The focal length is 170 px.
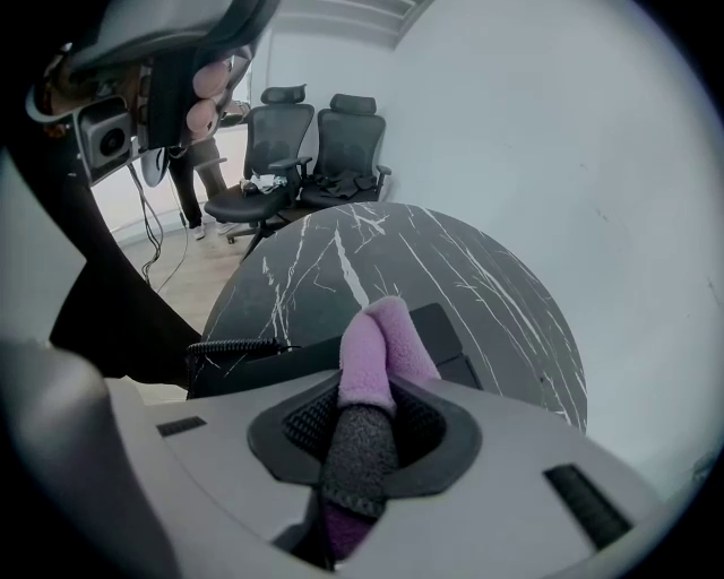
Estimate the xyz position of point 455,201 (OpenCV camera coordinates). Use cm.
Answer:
(40.3, -39.2, 68.0)

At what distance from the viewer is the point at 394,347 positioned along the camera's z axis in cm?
10.3

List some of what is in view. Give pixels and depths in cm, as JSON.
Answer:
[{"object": "black desk phone", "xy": [458, 340], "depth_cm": 11.3}, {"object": "round black marble table", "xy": [375, 255], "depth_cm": 31.1}, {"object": "folded purple cloth", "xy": [379, 334], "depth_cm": 10.8}]

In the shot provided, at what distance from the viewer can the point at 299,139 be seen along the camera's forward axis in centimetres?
85.1

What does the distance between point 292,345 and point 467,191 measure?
0.823 meters

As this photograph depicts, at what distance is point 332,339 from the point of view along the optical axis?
13.6cm

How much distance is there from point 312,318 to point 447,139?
3.211 ft

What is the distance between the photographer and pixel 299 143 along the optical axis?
2.826 feet

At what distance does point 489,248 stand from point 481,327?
0.304 m

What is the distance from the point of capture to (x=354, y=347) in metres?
0.102

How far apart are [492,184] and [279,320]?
31.06 inches

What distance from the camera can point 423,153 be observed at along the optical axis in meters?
0.795

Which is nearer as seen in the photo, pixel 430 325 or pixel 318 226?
pixel 430 325

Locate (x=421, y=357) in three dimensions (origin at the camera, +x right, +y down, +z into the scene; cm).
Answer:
(3.4, 4.4, 9.9)

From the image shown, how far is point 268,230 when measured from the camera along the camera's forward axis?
1119 mm

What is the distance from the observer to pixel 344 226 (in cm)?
35.0

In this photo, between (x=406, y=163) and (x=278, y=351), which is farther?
(x=406, y=163)
